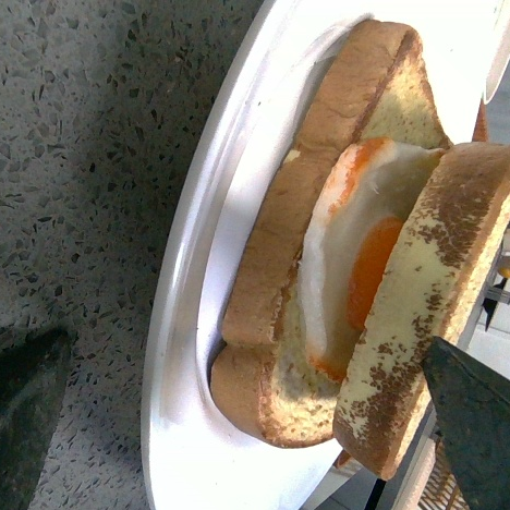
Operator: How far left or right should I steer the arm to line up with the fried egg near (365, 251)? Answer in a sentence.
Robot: With respect to the gripper tips, the lateral displacement of the fried egg near (365, 251) is 0.036 meters to the right.
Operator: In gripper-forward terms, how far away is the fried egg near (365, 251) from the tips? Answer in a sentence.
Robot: Counting only the direction the gripper points, the fried egg near (365, 251) is ahead of the jaw tips by 0.030 meters.
